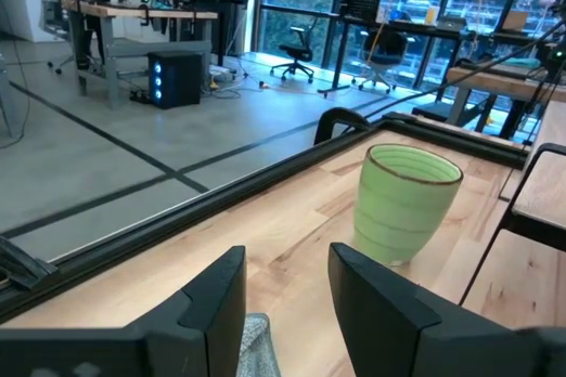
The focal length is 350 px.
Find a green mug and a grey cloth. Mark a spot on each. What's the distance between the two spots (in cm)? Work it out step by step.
Green mug: pixel (410, 180), depth ≈ 29.8 cm
Grey cloth: pixel (258, 366), depth ≈ 23.6 cm
Offset across the image ≈ 18.3 cm
Depth offset = 29.8 - 23.6 = 6.2 cm
Total distance = sqrt(offset across the image^2 + depth offset^2) = sqrt(18.3^2 + 6.2^2) = 19.3 cm
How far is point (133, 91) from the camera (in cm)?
364.3
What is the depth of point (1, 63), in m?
2.354
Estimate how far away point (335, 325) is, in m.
0.287
